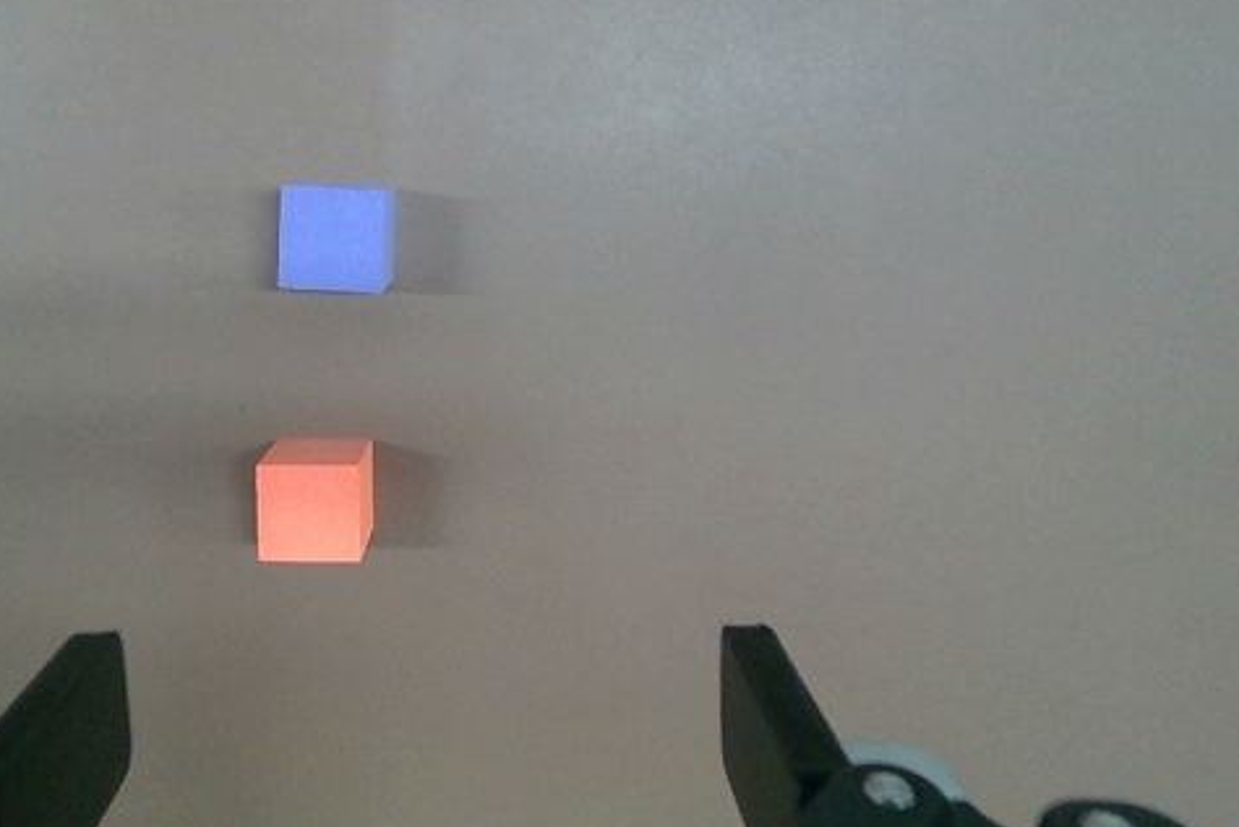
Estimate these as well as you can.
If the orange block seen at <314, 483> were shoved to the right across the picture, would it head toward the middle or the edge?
the middle
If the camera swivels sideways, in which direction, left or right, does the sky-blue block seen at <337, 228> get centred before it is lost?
left
